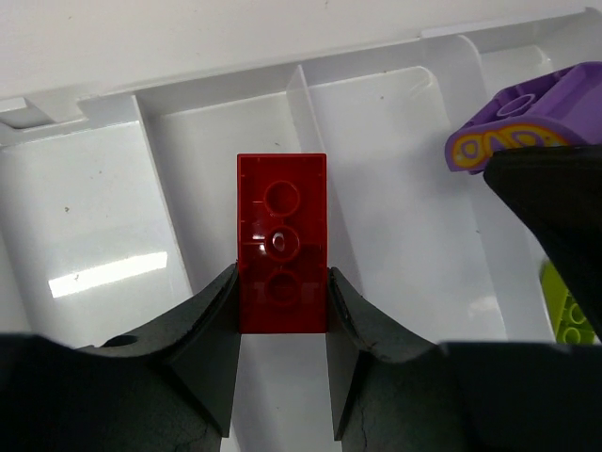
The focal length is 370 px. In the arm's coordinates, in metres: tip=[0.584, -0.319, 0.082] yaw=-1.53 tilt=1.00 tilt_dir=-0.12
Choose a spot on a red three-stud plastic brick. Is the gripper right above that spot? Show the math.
Red three-stud plastic brick: pixel (283, 233)
Spot straight below the gripper: (285, 272)
Gap right in the image ≈ -0.005 m
Gap up in the image ≈ 0.014 m
Image right, in the arm's axes = (cos(yaw), sin(yaw)) = (cos(-1.53), sin(-1.53)) = (0.041, -0.999)
Image up, in the arm's axes = (-sin(yaw), cos(yaw)) = (0.999, 0.041)
Move = gap right × image right + gap up × image up = -0.005 × (0.041, -0.999) + 0.014 × (0.999, 0.041) = (0.014, 0.006) m
New position = tip + move = (0.584, -0.319) + (0.014, 0.006) = (0.598, -0.313) m
Length of the move = √(0.014² + 0.006²) = 0.015 m
Lined up (within 0.02 m)? 0.015 < 0.02, so yes
